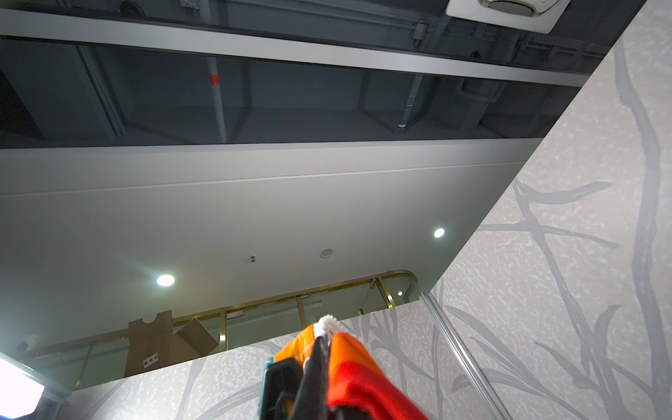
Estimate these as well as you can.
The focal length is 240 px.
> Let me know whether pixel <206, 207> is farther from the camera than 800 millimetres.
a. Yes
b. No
a
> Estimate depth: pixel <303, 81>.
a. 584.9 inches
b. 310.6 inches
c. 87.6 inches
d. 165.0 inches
c
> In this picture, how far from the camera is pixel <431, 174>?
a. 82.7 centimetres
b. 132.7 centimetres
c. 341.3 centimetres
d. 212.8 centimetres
d
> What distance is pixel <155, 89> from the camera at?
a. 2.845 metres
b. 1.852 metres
b
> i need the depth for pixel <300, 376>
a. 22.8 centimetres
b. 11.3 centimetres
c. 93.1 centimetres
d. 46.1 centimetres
b
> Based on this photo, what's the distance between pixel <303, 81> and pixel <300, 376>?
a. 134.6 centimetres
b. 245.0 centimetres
b
